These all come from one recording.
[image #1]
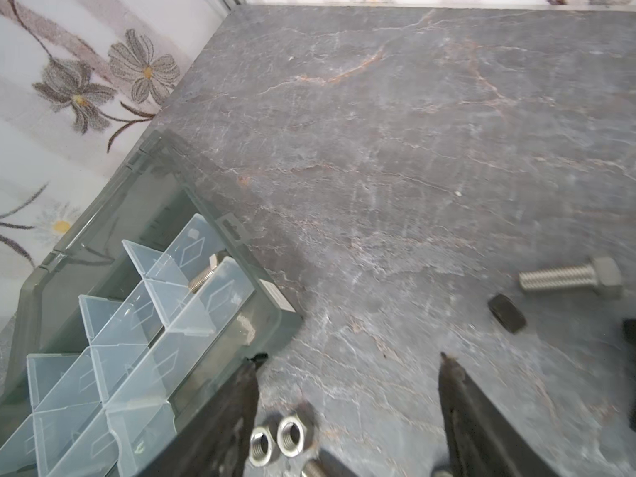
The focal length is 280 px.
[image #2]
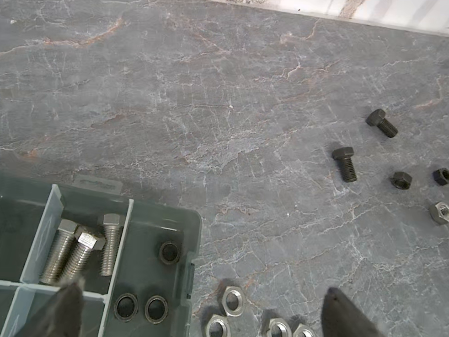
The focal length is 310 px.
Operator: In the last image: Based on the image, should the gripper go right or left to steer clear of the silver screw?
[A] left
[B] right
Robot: B
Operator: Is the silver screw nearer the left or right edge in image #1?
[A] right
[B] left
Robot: A
